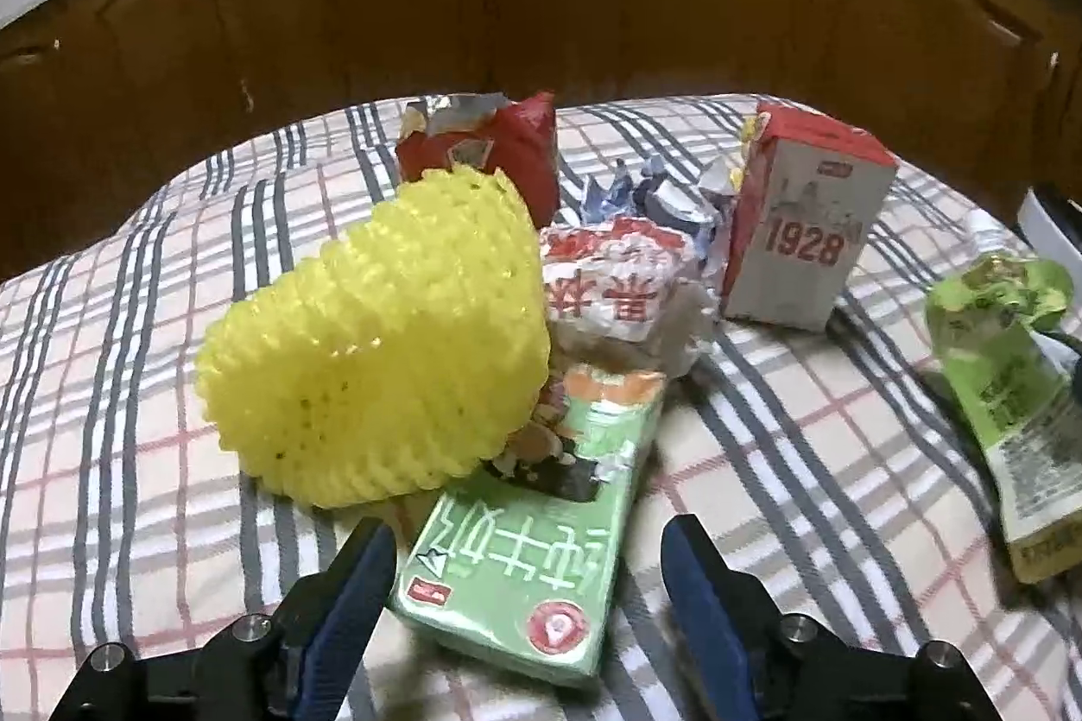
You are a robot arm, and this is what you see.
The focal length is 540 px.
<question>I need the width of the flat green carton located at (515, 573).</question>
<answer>The width across the flat green carton located at (515, 573) works out to 0.043 m.</answer>
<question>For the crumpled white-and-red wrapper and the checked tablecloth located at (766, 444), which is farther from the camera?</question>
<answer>Out of the crumpled white-and-red wrapper and the checked tablecloth, the one further from the camera is the checked tablecloth.</answer>
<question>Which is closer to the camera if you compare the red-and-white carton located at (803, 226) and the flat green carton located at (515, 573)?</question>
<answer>Of the red-and-white carton located at (803, 226) and the flat green carton located at (515, 573), nearest the camera position is the flat green carton.</answer>
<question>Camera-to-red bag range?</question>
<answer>The depth of the red bag is 0.160 m.</answer>
